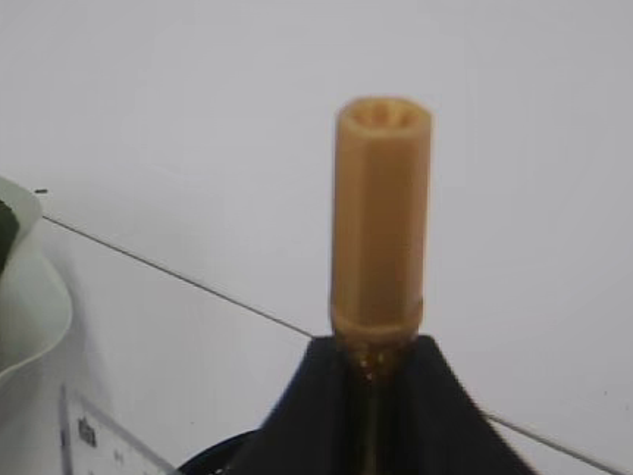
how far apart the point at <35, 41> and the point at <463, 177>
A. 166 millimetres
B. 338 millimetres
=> B
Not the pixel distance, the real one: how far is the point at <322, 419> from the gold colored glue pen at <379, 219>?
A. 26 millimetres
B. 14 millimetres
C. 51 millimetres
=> A
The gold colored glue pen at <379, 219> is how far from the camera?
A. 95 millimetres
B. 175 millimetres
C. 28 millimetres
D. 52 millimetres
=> A
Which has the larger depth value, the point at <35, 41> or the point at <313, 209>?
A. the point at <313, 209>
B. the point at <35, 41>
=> B
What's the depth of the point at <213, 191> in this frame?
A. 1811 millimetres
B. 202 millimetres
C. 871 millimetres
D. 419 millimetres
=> D
